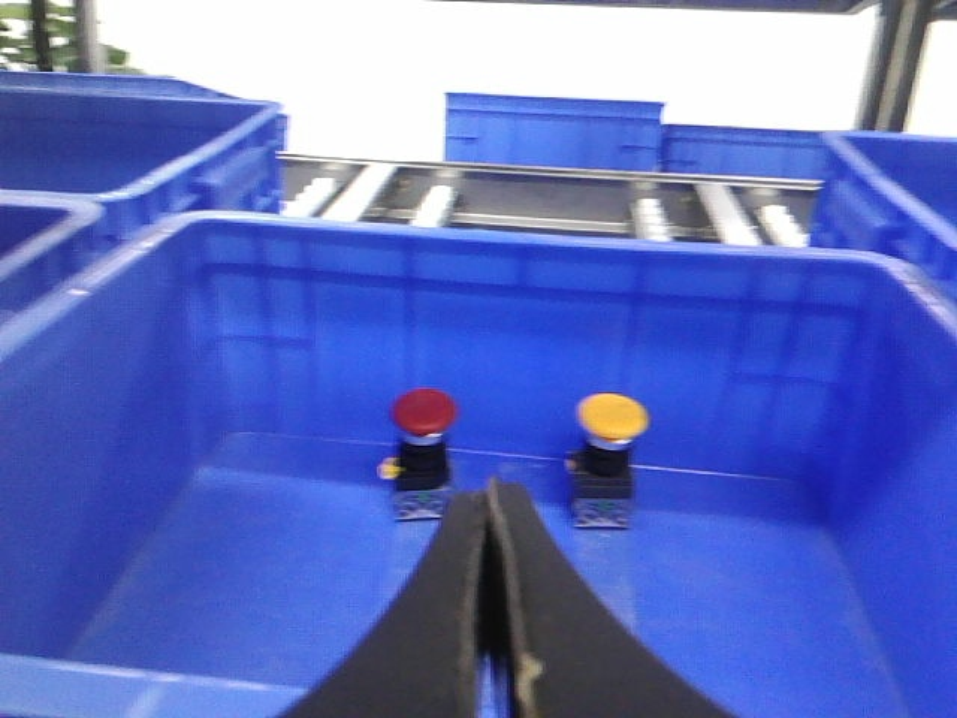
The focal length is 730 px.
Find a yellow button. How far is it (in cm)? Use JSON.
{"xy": [613, 418], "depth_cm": 40.3}
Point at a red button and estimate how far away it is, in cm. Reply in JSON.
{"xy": [423, 412], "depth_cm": 40.6}
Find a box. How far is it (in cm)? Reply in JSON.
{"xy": [204, 546], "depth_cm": 41.3}
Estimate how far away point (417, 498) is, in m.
0.427
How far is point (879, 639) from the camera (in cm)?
36.5
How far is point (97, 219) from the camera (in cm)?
43.9
